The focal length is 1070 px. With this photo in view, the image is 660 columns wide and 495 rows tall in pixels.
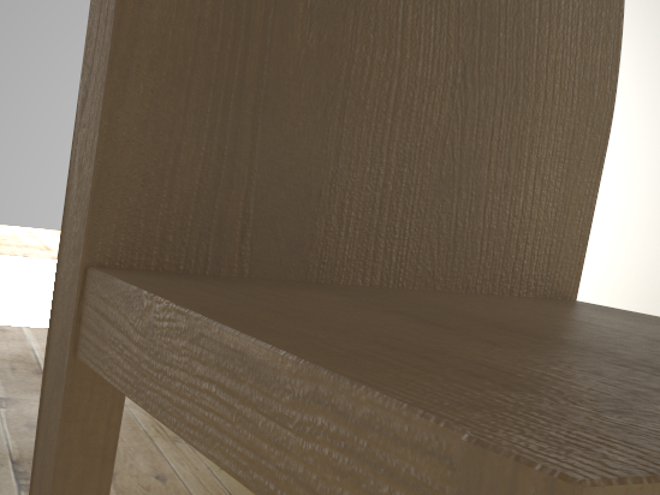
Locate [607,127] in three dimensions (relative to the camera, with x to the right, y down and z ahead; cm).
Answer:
(19, -8, 72)

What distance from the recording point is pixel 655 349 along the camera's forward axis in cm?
48

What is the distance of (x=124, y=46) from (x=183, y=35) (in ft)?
0.11

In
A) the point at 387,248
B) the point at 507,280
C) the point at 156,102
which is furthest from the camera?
the point at 507,280

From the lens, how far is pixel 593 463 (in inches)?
8.9

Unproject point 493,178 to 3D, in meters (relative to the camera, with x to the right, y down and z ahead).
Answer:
(0.11, -0.04, 0.68)

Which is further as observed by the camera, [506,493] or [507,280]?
[507,280]

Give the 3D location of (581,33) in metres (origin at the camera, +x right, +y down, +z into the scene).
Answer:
(0.17, -0.14, 0.70)

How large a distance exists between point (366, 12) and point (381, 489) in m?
0.39

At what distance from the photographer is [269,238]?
2.00ft

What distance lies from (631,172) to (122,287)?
589cm

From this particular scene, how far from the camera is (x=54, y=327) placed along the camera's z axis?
1.95ft

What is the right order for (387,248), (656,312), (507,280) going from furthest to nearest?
1. (656,312)
2. (507,280)
3. (387,248)

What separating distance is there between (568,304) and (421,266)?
0.34 ft

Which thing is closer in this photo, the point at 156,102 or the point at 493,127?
the point at 156,102

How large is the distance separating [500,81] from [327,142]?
13cm

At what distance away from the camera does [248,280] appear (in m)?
0.59

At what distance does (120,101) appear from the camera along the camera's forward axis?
0.55m

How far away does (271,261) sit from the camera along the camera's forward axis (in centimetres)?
61

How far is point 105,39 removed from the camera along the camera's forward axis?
1.81ft

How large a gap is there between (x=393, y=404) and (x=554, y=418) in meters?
0.04

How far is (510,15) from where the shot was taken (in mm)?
672
